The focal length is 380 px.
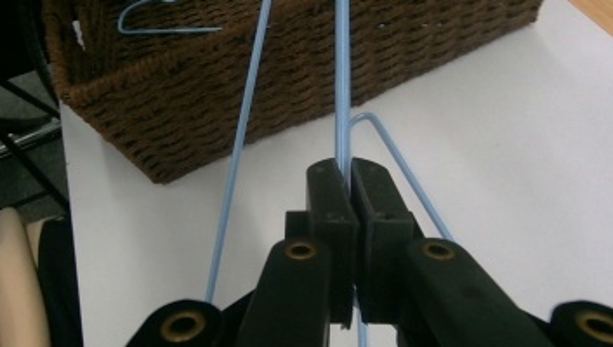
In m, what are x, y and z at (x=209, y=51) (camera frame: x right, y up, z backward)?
(-0.060, 0.076, -0.233)

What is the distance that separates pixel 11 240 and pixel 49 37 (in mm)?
226

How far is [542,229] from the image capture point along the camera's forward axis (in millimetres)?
264

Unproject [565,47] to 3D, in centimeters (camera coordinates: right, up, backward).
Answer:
(22.9, 11.2, -33.1)

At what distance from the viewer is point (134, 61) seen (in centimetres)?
39.3

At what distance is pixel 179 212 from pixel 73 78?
125mm

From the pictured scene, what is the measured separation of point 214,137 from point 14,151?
868 mm

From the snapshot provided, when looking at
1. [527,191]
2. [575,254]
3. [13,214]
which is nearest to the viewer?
[575,254]

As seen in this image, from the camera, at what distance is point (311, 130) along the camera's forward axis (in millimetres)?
330

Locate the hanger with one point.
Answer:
[341, 72]

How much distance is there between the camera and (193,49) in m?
0.228

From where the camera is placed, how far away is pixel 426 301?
0.063 metres

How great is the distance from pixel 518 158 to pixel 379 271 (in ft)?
0.860

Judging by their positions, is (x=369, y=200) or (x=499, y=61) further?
(x=499, y=61)

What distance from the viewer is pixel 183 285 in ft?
0.934

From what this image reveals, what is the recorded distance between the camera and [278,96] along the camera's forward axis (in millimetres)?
291

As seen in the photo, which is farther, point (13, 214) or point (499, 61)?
point (13, 214)

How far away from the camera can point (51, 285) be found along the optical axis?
34.6cm
